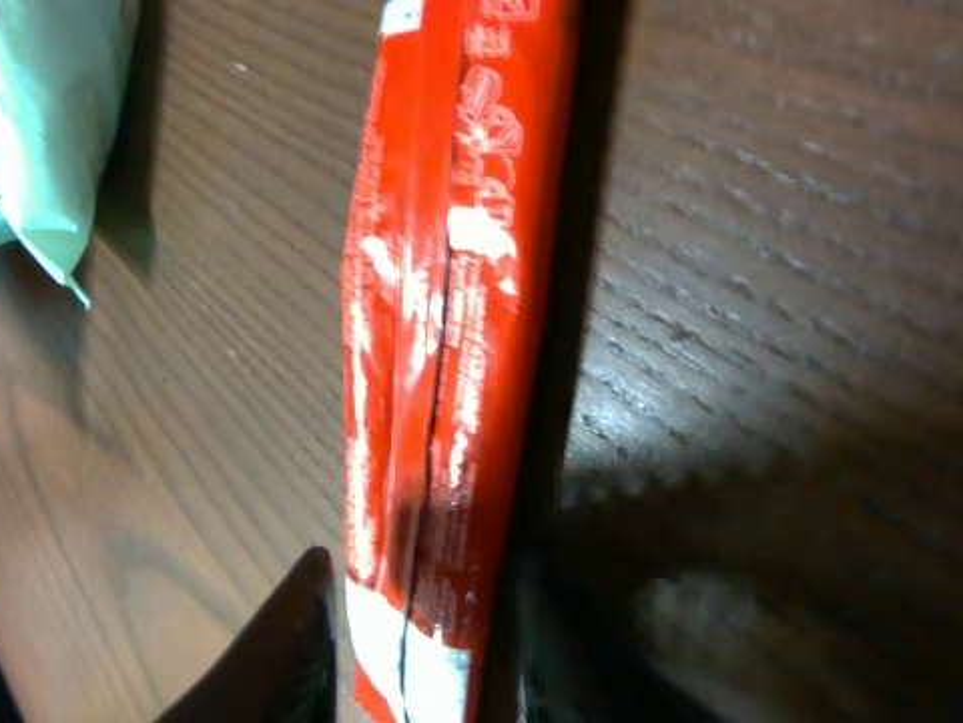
In the plane perpendicular to the gripper's axis, the tool must move to align with the red packet at column 448, row 250 by 0.00 m to the right and 0.05 m up.
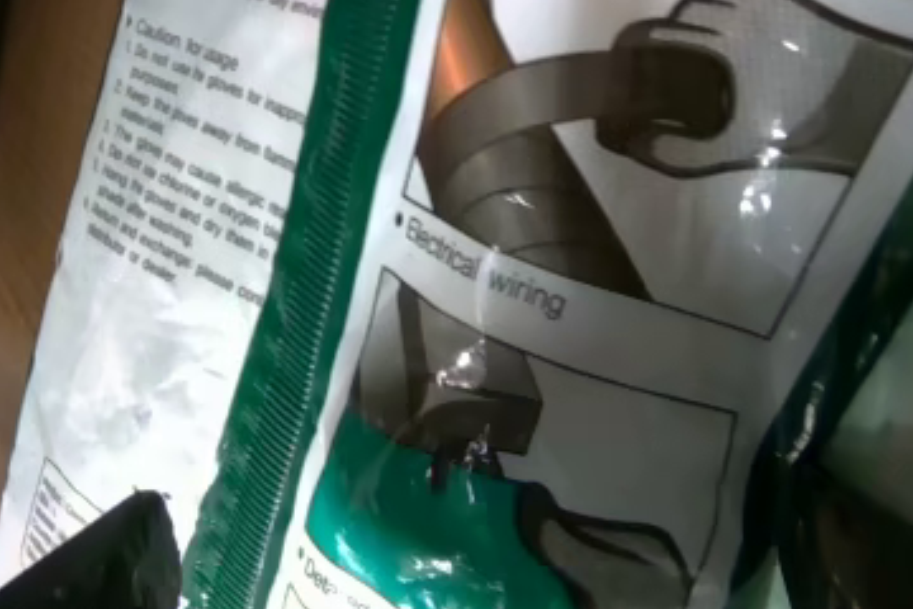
In the plane perpendicular to the gripper's axis, the tool must move to align with the packet at column 442, row 351 by 0.00 m to the left and 0.02 m up.
